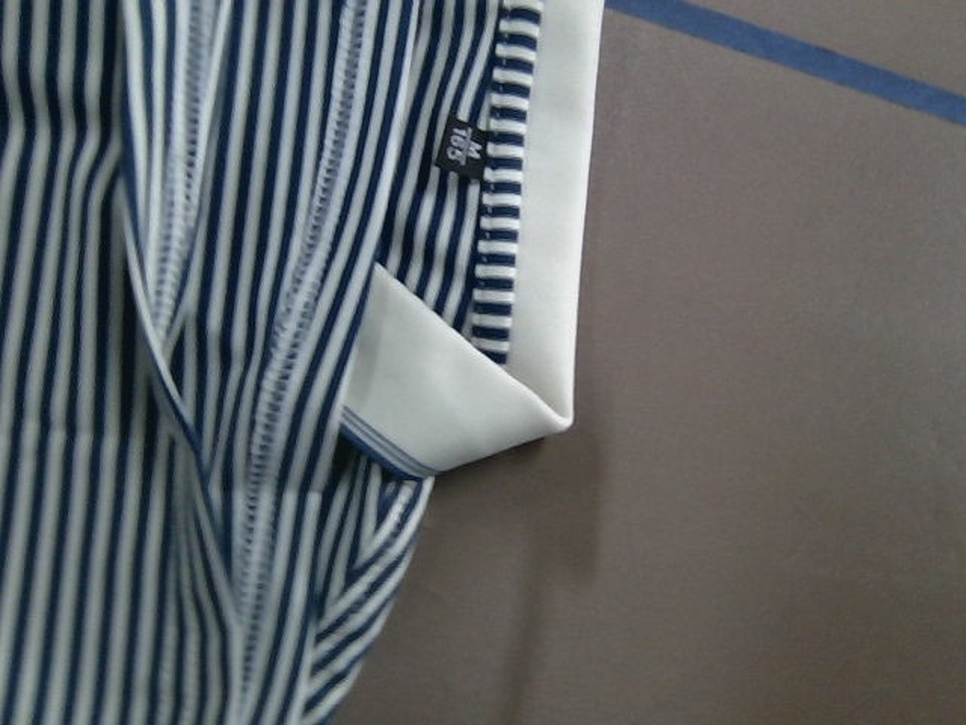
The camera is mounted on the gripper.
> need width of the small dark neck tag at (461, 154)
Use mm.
12 millimeters.
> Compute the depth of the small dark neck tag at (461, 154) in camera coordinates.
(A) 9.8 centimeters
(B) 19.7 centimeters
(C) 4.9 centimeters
B
